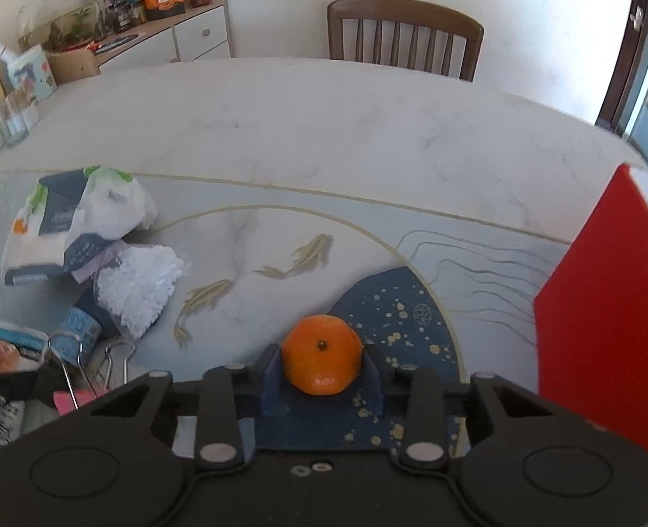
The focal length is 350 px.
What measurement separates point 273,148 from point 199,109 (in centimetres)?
14.3

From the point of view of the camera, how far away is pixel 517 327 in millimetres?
183

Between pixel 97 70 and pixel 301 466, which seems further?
pixel 97 70

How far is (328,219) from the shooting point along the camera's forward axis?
0.24 meters

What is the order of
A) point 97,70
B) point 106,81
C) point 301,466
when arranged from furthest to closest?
point 97,70
point 106,81
point 301,466

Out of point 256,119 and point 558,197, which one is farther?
point 256,119

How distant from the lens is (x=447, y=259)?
0.22 m

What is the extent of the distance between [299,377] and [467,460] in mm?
87

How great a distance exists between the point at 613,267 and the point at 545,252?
0.12 meters

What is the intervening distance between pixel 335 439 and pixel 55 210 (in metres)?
0.22

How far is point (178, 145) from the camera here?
314 mm

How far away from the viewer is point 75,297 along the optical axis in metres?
0.20

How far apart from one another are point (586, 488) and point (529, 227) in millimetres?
238

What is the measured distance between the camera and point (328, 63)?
0.44 m

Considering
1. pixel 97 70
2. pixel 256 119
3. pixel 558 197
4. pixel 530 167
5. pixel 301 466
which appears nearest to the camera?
pixel 301 466

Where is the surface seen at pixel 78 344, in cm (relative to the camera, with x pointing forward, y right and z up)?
(15.9, -13.9, -4.5)

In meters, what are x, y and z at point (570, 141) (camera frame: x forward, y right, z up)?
(0.327, 0.296, 0.148)

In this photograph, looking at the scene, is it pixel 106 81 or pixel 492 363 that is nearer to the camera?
pixel 492 363

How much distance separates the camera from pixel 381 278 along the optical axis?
208 mm

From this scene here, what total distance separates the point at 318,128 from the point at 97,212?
0.22 metres

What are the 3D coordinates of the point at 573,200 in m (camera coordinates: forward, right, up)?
(0.258, 0.228, 0.059)

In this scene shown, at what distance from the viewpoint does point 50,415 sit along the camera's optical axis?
0.15 meters

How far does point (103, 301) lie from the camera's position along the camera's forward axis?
180mm
